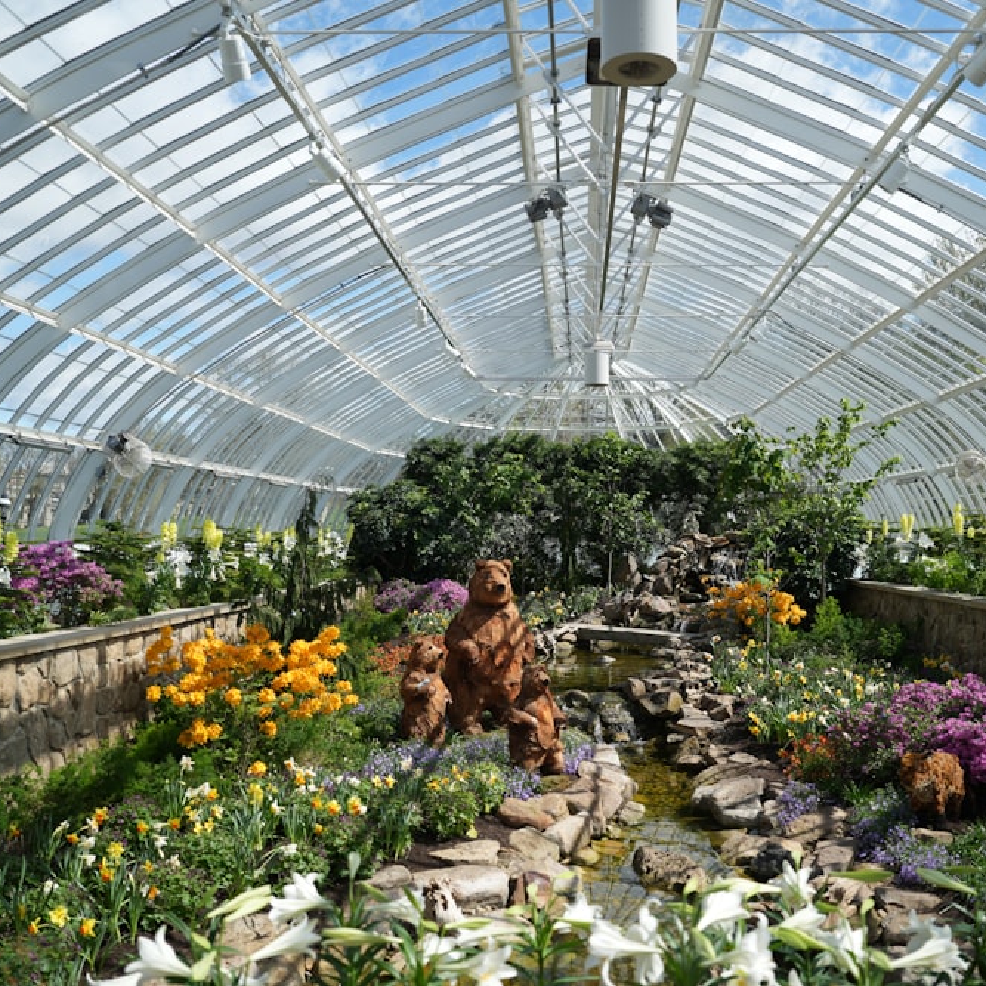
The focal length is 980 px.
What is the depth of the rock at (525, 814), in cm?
662.1
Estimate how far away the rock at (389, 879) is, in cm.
531.6
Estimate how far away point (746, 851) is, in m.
6.54
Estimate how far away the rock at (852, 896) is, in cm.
537.5
